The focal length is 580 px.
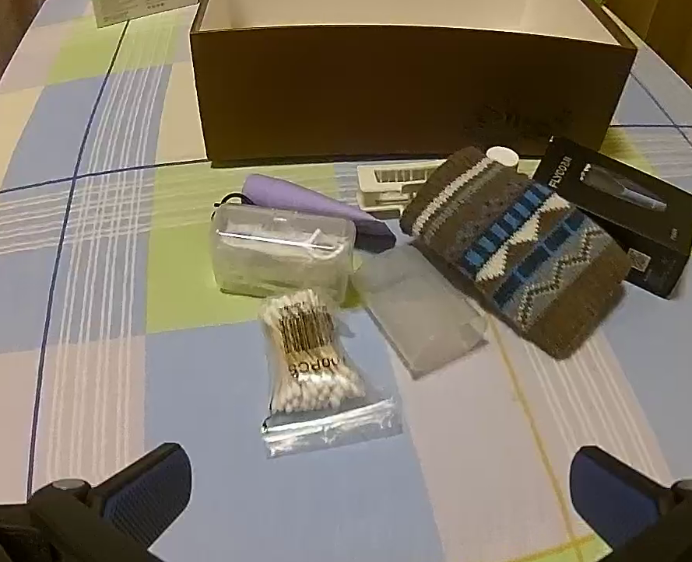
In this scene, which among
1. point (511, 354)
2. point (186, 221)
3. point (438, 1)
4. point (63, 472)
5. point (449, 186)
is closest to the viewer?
point (63, 472)

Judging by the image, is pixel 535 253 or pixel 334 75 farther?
pixel 334 75

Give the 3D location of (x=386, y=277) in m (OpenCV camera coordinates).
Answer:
(0.026, -0.003, 0.370)

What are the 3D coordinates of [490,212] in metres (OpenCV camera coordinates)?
(0.092, -0.044, 0.361)

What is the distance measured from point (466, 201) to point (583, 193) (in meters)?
0.091

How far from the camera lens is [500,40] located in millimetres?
388

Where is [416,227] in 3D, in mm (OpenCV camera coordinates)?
(45, -35, 375)

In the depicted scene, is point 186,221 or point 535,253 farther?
point 186,221

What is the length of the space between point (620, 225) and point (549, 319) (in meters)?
0.092

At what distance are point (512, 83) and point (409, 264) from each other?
0.568ft

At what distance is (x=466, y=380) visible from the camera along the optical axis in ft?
1.094

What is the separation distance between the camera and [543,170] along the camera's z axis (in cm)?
40.0

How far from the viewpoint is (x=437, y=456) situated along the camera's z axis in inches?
11.88

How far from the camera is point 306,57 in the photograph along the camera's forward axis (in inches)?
15.36

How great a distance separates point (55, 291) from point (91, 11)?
0.484m

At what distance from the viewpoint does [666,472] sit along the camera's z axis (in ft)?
0.951

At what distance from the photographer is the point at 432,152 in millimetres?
469

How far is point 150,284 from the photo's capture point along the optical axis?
0.378m

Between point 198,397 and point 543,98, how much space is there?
339mm

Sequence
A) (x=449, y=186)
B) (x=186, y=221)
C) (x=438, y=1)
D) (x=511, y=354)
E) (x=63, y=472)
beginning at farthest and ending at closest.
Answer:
(x=438, y=1) > (x=186, y=221) > (x=449, y=186) > (x=511, y=354) > (x=63, y=472)

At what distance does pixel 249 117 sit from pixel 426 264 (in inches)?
7.02

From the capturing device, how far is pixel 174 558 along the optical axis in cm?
26.0

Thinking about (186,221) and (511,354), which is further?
(186,221)
